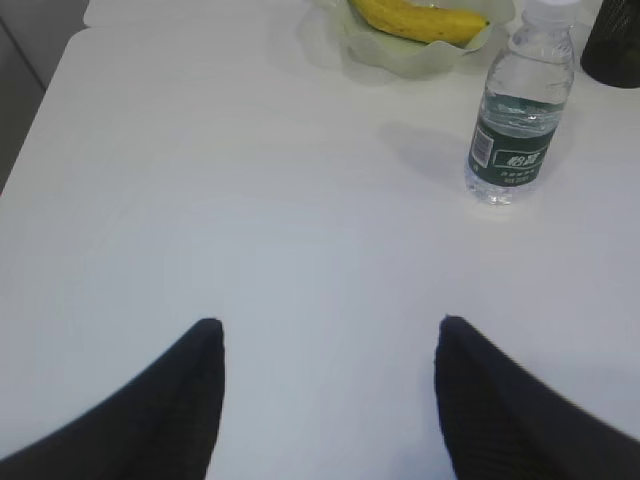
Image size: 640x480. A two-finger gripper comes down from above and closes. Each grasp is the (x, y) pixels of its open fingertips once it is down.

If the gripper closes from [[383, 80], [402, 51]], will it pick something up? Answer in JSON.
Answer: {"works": true}

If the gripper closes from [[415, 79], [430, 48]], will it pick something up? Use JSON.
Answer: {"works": true}

